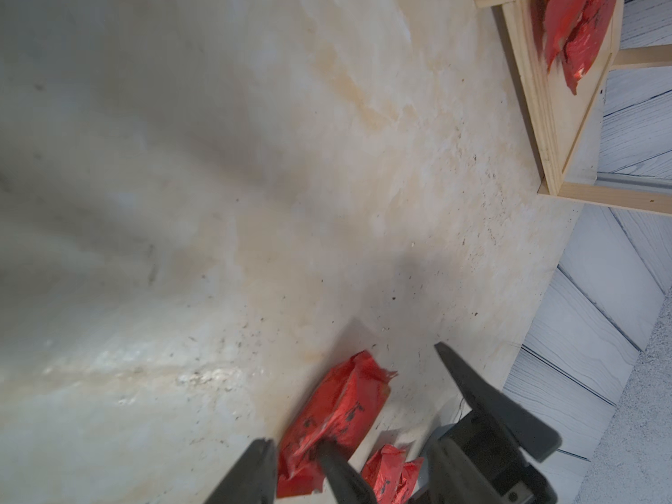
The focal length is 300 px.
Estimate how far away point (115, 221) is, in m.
0.092
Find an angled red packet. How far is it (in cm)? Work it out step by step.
Pixel: (338, 415)
Endpoints: (301, 409), (356, 448)
Span in pixels = sqrt((356 - 301)^2 + (448 - 409)^2) = 67 px
Physical span ≈ 4.3 cm
Depth = focal length * physical span / span in pixels = 300 * 4.3 / 67 = 19.3 cm
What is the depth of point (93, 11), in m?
0.076
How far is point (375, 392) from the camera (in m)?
0.201
